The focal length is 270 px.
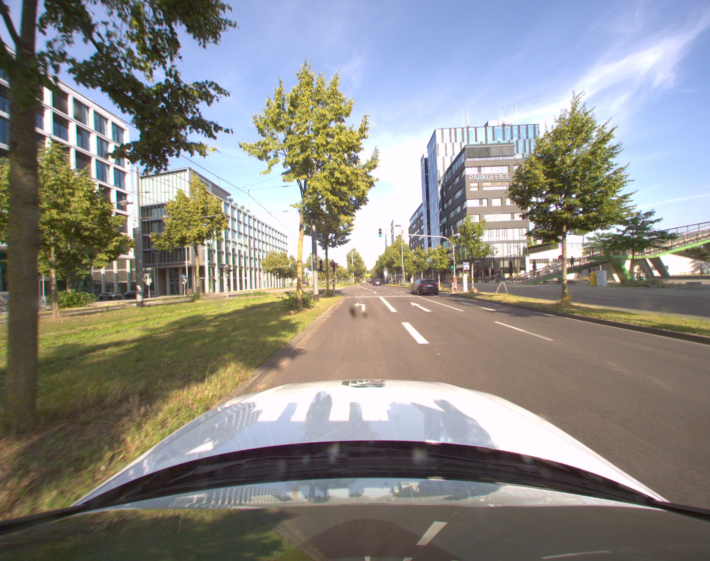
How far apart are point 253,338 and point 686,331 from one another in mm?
10304

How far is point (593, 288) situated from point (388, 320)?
80.7 ft

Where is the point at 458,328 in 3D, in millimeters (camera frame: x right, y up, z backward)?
(2980, -1466, -8027)

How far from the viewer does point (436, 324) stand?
28.3 ft

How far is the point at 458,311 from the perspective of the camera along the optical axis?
1176 centimetres

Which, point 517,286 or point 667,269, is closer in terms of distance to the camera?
point 517,286

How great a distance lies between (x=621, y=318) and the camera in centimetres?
809

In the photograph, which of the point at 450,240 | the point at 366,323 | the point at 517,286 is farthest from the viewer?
the point at 517,286

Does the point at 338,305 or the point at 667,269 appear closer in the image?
the point at 338,305

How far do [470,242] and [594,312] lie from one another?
1220cm

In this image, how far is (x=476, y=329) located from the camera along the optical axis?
773 cm

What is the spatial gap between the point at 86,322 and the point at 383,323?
12899 millimetres

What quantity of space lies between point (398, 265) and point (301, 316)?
4782cm

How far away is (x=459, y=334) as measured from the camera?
717 cm

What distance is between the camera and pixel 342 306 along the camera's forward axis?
1493 cm

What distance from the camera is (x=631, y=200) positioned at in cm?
1081

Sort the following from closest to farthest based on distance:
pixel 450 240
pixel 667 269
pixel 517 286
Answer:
pixel 450 240, pixel 517 286, pixel 667 269

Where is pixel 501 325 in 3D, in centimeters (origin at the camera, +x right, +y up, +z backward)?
(445, -144, -833)

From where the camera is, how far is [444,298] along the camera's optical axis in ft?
62.4

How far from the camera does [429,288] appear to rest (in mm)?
22332

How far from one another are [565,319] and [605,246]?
85.3ft

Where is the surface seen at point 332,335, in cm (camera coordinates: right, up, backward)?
(-74, -150, -715)

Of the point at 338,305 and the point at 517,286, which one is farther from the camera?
the point at 517,286
